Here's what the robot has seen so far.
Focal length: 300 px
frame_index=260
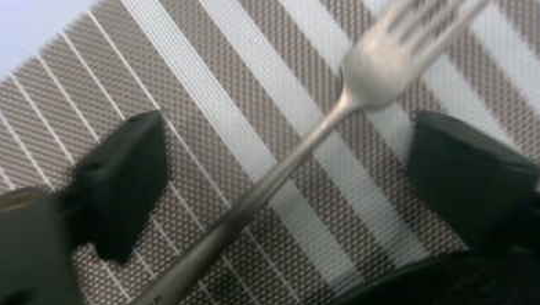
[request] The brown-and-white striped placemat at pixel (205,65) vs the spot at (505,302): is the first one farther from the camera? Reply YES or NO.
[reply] YES.
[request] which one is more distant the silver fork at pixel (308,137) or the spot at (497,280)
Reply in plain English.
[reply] Ranking the silver fork at pixel (308,137) and the spot at (497,280) by depth, the farther comes out as the silver fork at pixel (308,137).
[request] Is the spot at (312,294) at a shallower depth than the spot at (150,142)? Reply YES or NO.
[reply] NO.
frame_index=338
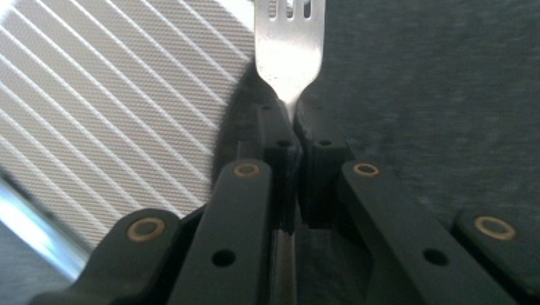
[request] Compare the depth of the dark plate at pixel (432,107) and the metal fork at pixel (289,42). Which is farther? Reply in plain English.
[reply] Looking at the dark plate at pixel (432,107) and the metal fork at pixel (289,42), the one further back is the dark plate.
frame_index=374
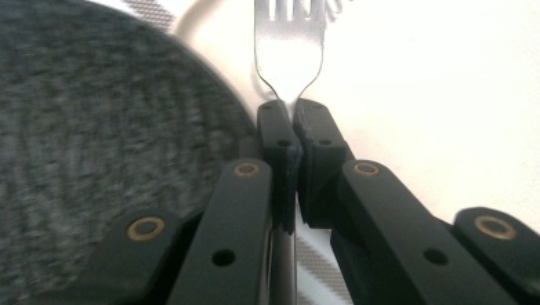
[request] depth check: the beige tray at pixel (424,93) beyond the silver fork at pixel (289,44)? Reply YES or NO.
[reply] YES.
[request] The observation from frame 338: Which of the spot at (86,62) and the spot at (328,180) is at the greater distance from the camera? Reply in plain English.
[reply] Between the spot at (86,62) and the spot at (328,180), the object deeper in the scene is the spot at (86,62).
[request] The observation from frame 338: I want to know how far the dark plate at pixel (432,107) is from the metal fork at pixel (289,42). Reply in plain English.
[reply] The segment joining the dark plate at pixel (432,107) and the metal fork at pixel (289,42) has a length of 77 millimetres.
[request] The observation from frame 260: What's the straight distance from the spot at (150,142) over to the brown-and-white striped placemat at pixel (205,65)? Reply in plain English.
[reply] From the spot at (150,142) to the brown-and-white striped placemat at pixel (205,65) it is 39 millimetres.
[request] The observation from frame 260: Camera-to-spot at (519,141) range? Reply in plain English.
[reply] The distance from the camera to the spot at (519,141) comes out to 101 millimetres.
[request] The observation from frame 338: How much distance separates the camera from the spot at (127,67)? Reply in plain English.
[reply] The spot at (127,67) sits 161 millimetres from the camera.
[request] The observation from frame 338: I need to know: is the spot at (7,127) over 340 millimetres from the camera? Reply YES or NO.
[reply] NO.
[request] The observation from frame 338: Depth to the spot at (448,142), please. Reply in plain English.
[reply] The estimated depth of the spot at (448,142) from the camera is 142 millimetres.
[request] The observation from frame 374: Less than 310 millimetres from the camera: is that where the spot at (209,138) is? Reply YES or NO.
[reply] YES.
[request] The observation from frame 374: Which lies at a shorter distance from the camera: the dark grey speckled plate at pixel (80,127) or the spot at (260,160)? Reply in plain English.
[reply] Between the dark grey speckled plate at pixel (80,127) and the spot at (260,160), the one closer to the camera is the spot at (260,160).
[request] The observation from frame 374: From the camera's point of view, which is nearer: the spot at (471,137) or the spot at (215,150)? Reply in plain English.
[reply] Between the spot at (471,137) and the spot at (215,150), the one closer to the camera is the spot at (215,150).
